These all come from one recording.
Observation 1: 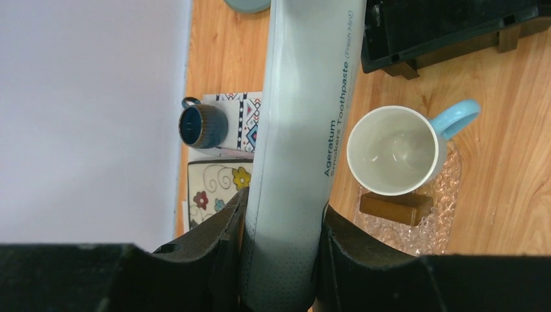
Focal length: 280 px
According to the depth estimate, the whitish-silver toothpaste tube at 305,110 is 8.3 cm from the camera.
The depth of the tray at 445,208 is 32.3 cm.
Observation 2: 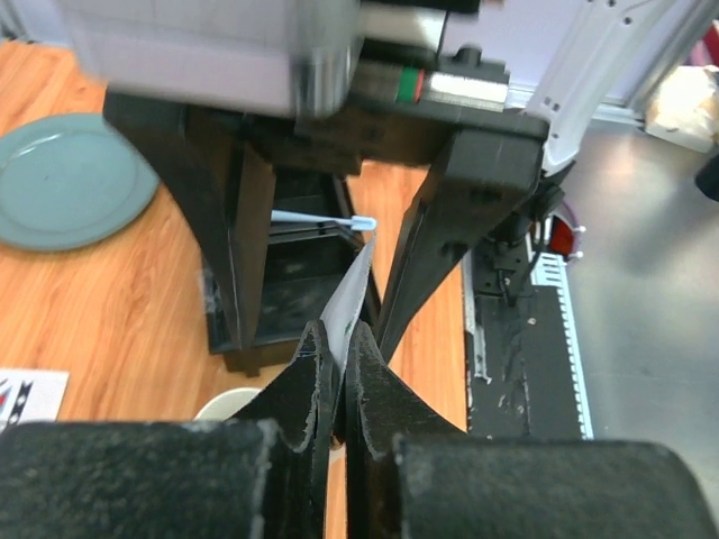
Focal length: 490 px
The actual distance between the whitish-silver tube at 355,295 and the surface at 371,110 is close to 4.6 cm.
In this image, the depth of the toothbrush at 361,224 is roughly 54.8 cm.
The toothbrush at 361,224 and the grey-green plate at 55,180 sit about 38.4 cm from each other.
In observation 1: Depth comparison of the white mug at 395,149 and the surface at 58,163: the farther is the surface at 58,163.
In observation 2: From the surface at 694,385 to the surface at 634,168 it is 33.3 cm.
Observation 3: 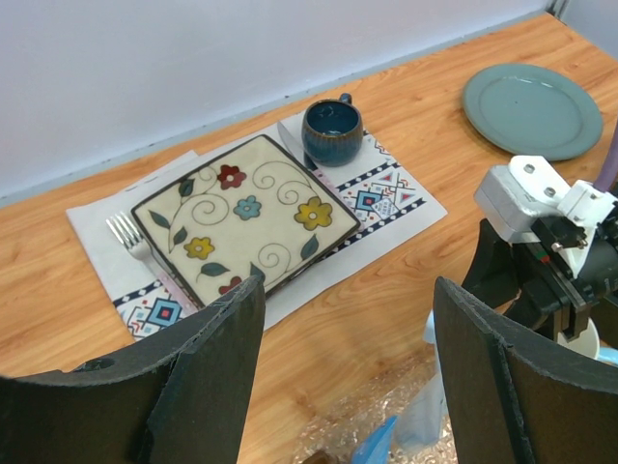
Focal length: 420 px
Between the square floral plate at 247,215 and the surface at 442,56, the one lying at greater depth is the surface at 442,56.
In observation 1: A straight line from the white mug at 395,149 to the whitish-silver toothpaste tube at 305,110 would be 28.0 cm long.
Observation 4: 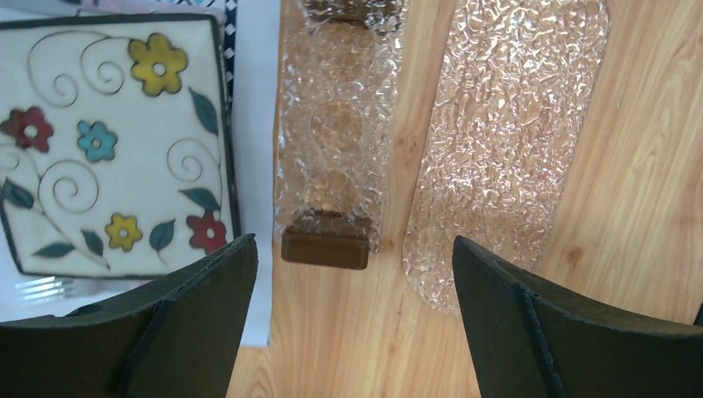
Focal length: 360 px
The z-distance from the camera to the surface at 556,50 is 27.3 cm.
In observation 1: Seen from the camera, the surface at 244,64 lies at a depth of 51.6 cm.
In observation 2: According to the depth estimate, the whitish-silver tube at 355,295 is 12.6 cm from the camera.
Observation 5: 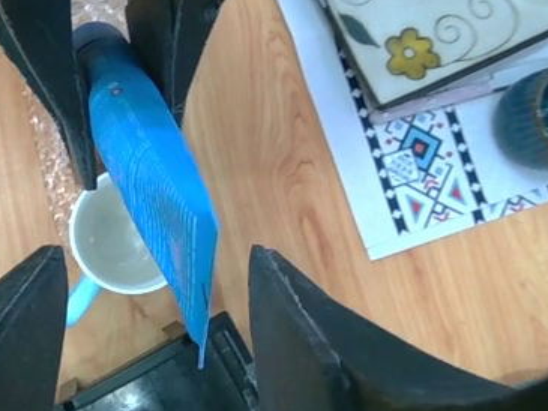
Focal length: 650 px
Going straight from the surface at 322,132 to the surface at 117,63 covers 36.3 cm.
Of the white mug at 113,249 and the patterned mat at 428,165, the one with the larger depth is the patterned mat.
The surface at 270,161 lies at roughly 55.2 cm from the camera.
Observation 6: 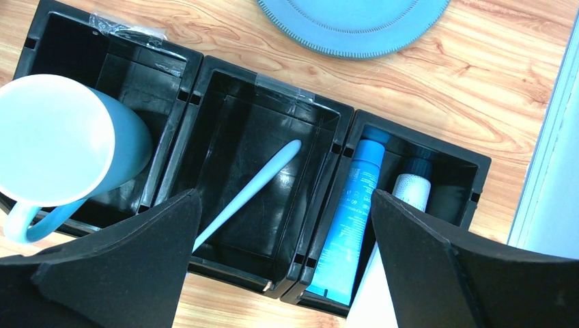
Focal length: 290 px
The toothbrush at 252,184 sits 26.8 cm from the camera.
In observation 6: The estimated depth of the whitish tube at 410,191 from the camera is 27.5 cm.
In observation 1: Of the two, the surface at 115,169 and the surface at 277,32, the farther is the surface at 115,169.
